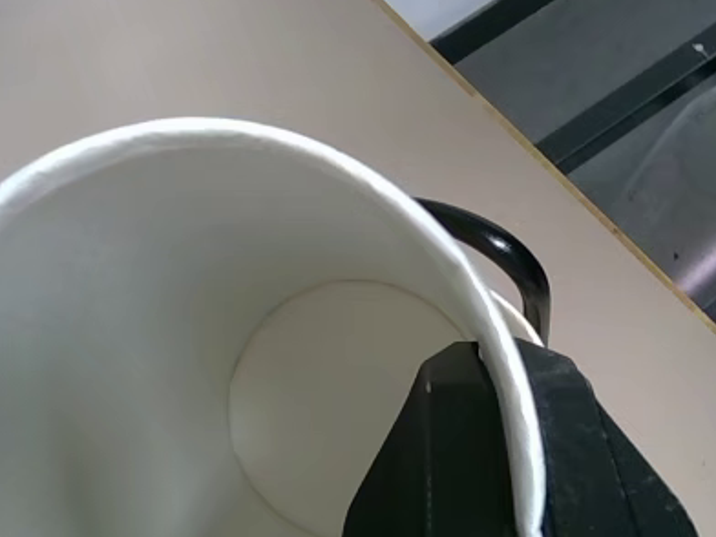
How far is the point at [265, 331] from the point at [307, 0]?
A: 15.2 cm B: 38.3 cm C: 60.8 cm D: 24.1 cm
D
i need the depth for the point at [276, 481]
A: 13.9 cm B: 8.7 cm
A
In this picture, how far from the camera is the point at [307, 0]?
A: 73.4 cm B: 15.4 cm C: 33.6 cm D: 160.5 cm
C
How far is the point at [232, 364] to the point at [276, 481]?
2.5 cm
